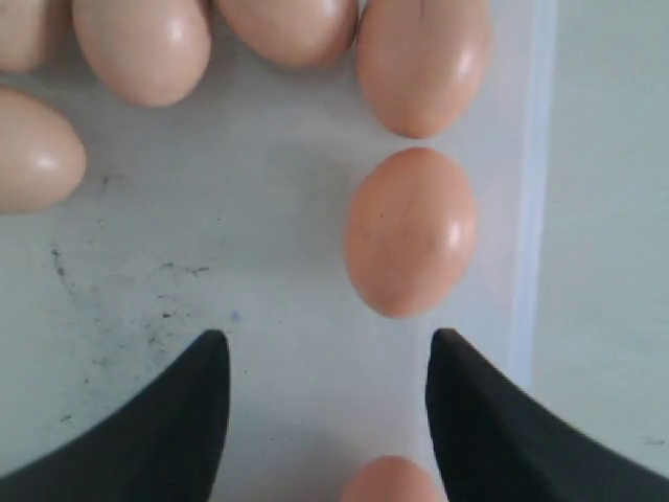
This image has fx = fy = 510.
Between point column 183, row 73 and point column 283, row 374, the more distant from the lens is point column 283, row 374.
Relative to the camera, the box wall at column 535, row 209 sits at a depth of 19.3 centimeters.
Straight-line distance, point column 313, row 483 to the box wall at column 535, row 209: 13.5 centimeters.
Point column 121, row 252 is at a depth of 19.4 centimeters.
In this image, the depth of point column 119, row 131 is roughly 19.2 centimeters.
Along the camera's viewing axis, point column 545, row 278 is 19.5 centimeters out.
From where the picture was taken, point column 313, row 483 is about 20.1 centimeters away.
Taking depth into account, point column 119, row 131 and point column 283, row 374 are 11.0 centimeters apart.
